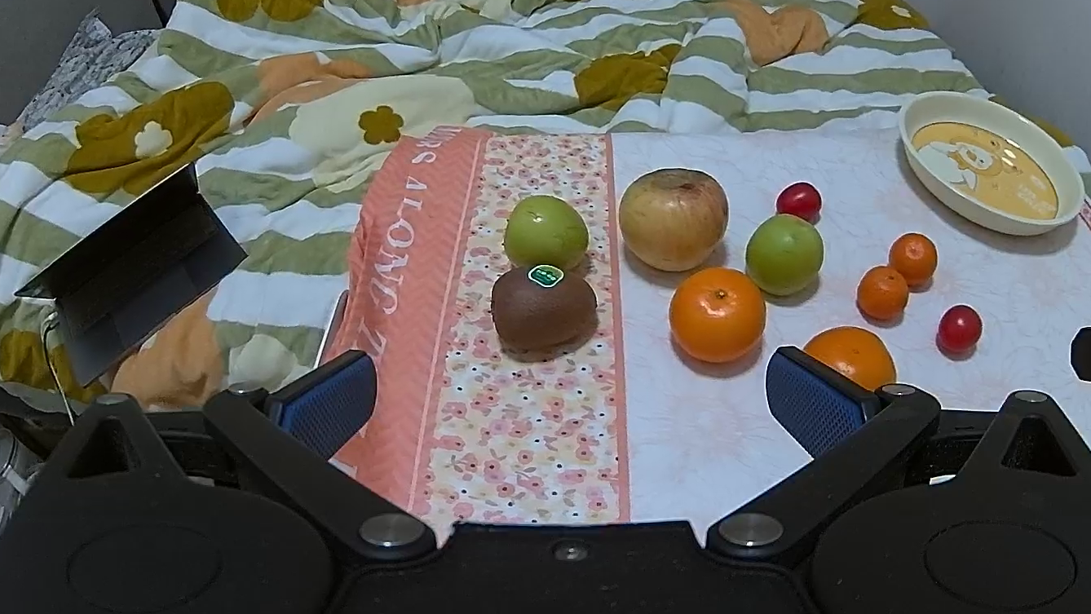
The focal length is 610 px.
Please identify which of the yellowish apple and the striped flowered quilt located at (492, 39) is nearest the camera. the yellowish apple
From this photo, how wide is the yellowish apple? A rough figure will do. 7 cm
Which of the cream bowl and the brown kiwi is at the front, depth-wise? the brown kiwi
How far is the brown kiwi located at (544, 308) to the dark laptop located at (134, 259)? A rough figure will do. 69 cm
